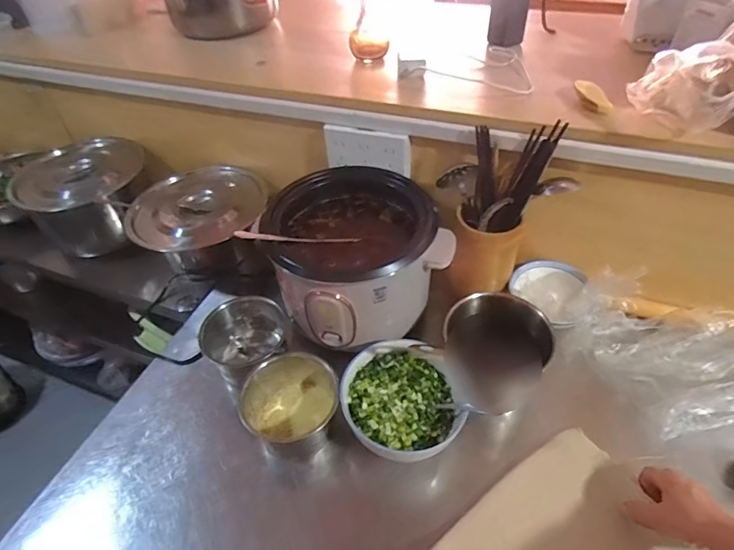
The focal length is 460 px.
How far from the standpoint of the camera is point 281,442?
0.642 m

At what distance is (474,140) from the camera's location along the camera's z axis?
68.3cm

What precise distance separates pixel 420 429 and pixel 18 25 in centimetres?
120.5

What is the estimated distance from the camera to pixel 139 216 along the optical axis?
0.820 metres

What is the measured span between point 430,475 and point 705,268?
1.842 feet

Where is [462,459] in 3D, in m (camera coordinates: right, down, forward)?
(0.138, 0.268, 0.672)

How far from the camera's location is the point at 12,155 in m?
1.070

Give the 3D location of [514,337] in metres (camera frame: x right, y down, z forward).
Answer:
(0.222, 0.094, 0.698)

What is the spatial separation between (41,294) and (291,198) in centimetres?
90.5

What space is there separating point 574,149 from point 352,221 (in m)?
0.343

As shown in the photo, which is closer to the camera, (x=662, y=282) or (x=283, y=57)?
(x=662, y=282)

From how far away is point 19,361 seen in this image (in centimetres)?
163.7

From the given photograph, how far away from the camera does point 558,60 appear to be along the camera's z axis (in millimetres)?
789

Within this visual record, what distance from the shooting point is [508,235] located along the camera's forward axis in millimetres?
718

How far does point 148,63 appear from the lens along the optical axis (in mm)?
1192

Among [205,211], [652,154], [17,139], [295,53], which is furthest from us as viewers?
[17,139]

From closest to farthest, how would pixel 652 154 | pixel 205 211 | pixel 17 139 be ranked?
pixel 652 154
pixel 205 211
pixel 17 139

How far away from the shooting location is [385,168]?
2.541 feet

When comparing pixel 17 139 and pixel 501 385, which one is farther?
pixel 17 139

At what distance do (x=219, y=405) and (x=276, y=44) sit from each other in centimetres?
76.9

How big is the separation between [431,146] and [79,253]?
0.748 meters

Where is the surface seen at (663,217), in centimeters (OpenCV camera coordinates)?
(46.0, -8.9, 72.0)

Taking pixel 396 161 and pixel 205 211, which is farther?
pixel 205 211
